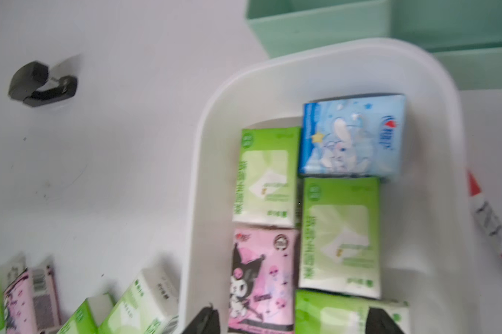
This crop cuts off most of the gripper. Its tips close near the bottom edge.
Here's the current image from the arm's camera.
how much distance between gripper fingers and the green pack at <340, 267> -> It's 0.073 metres.
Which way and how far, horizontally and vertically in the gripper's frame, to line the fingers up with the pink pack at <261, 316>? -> The sideways and vertical offset from the gripper's axis to the pink pack at <261, 316> is 0.017 metres left and 0.068 metres down.
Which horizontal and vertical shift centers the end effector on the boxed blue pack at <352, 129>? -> Move the gripper 0.045 metres right and 0.041 metres up.
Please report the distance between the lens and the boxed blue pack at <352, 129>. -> Looks like 0.171 metres.
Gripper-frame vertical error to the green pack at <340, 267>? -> The up/down move of the end effector in its own frame that lines it up with the green pack at <340, 267> is 0.029 metres down.
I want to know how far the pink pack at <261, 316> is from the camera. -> Maybe 0.173 metres.
